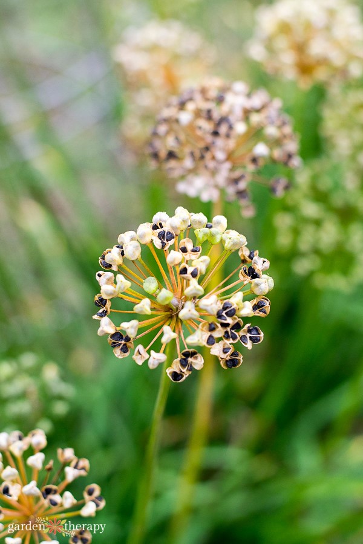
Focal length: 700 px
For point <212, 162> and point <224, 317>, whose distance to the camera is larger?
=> Point <212, 162>.
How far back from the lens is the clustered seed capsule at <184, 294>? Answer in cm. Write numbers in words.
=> Eighteen centimetres.
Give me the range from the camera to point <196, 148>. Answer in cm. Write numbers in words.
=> Twenty-five centimetres.
